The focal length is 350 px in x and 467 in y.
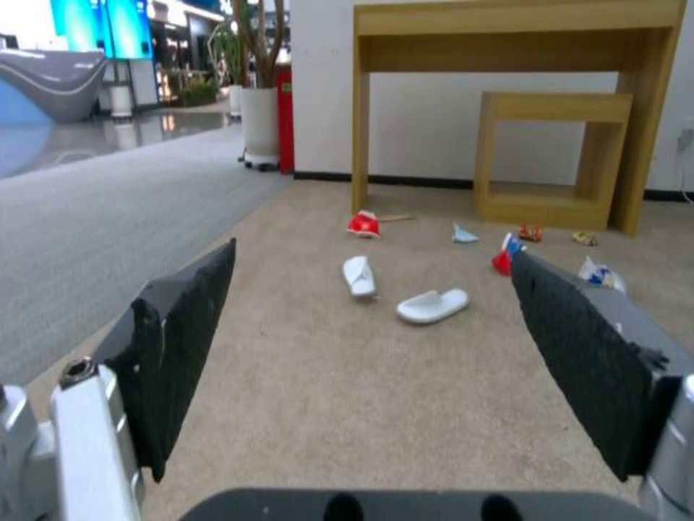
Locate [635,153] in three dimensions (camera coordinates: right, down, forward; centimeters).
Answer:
(126.7, -36.2, 152.8)

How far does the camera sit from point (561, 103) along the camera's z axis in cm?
150.5

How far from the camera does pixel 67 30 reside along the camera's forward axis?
576.9 centimetres

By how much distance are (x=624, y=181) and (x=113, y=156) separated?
382.6 cm

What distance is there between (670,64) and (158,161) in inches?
132.12

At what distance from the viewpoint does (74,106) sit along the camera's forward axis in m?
5.626

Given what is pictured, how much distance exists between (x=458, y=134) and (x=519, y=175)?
1.360 ft

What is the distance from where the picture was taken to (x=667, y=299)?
1.094 meters

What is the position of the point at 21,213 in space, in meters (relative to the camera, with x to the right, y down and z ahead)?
(-1.752, -0.203, 1.859)

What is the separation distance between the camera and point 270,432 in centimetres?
69.1

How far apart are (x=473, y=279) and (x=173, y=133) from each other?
14.586 ft

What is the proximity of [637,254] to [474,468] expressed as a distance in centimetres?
123.7

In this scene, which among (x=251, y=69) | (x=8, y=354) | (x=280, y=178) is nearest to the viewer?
(x=8, y=354)

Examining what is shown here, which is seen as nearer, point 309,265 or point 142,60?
point 309,265

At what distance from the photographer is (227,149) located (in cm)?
353.0

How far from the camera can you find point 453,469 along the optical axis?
62.7 centimetres

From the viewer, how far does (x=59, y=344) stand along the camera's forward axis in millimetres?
924

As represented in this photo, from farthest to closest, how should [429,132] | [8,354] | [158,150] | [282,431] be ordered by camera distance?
[158,150]
[429,132]
[8,354]
[282,431]

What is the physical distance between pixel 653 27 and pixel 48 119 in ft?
23.128

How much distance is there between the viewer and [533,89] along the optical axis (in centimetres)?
201.0

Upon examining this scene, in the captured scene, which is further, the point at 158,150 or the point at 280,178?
the point at 158,150

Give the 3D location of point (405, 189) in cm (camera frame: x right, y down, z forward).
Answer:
(36.8, -34.5, 220.1)

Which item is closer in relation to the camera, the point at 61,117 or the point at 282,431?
the point at 282,431
